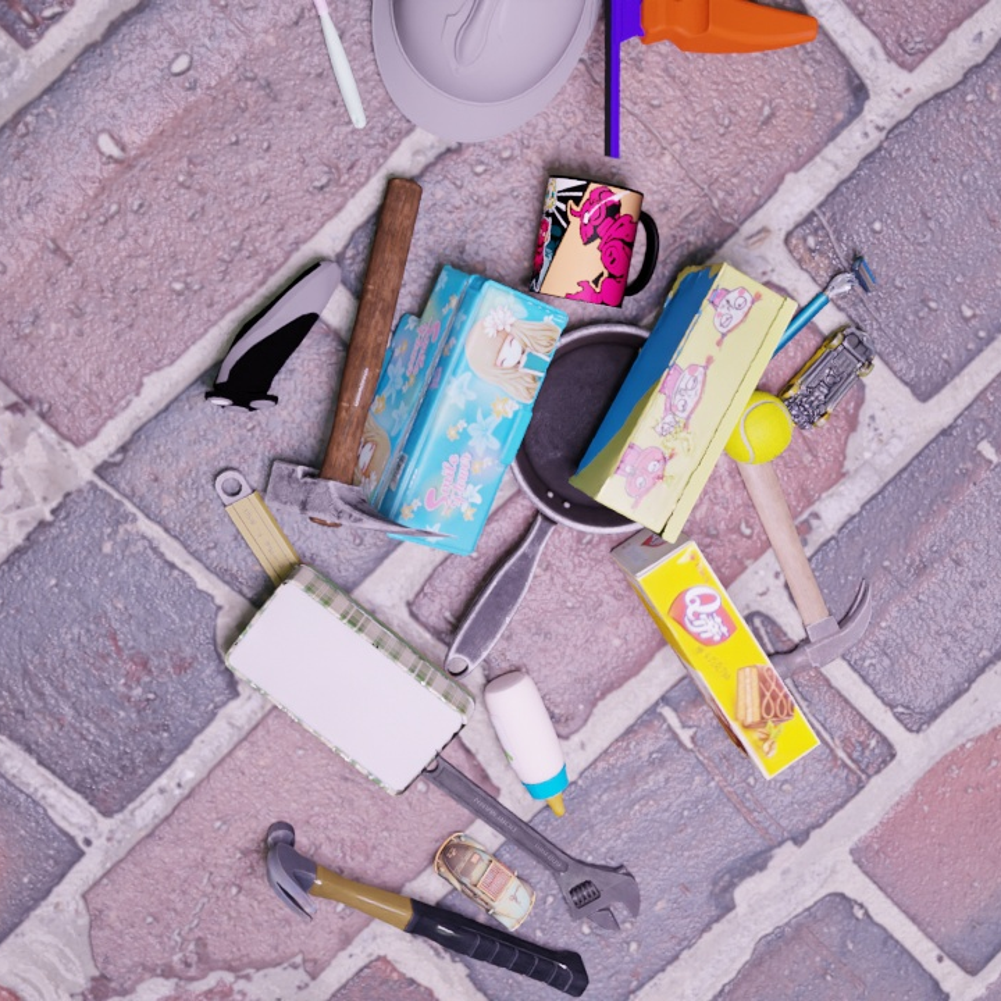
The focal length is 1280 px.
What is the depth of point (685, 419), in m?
1.026
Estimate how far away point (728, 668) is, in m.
1.129
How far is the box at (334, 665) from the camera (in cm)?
112.3
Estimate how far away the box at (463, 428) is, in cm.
110.2
